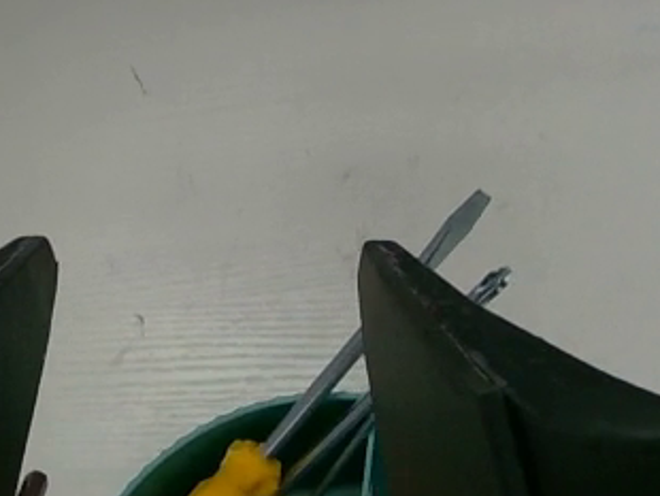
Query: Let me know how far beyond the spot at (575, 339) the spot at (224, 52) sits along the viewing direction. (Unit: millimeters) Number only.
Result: 55
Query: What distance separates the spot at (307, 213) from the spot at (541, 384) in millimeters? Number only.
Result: 272
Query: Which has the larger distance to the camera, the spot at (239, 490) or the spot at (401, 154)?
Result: spot at (401, 154)
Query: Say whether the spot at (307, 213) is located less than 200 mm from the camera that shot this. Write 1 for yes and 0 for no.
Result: 0
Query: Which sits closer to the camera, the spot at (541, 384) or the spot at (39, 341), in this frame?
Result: spot at (541, 384)
